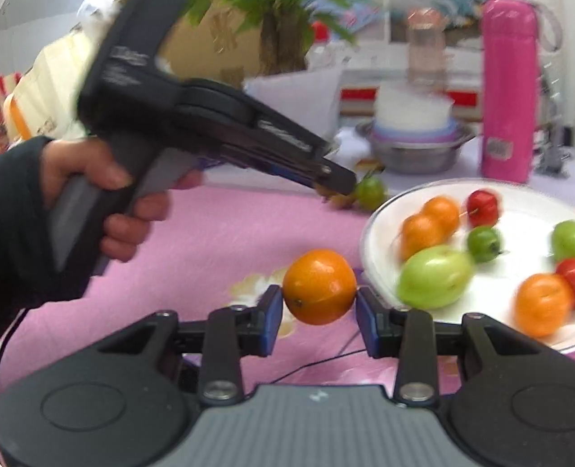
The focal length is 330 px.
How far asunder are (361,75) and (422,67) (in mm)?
144

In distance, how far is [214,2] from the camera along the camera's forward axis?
624mm

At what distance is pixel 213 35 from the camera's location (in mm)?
674

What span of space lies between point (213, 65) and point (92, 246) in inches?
27.52

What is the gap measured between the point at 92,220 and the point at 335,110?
30.4 centimetres

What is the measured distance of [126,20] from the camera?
0.12m

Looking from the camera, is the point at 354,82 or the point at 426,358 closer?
the point at 426,358

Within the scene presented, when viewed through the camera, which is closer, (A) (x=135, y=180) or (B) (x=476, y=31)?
(A) (x=135, y=180)

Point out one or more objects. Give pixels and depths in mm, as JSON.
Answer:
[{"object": "orange", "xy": [319, 285], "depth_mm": 134}]

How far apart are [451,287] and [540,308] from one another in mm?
56

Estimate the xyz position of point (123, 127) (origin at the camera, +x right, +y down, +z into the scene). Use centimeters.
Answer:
(-8.6, -5.3, 15.2)

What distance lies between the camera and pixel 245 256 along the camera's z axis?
29.8 cm

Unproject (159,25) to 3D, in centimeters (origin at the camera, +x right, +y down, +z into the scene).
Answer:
(-6.5, -9.9, 13.1)

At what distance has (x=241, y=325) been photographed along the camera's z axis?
0.10m

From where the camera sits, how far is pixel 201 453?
42mm

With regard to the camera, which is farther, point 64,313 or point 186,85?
point 64,313

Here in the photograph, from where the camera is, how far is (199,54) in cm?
71.7

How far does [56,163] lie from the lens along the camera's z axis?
143mm
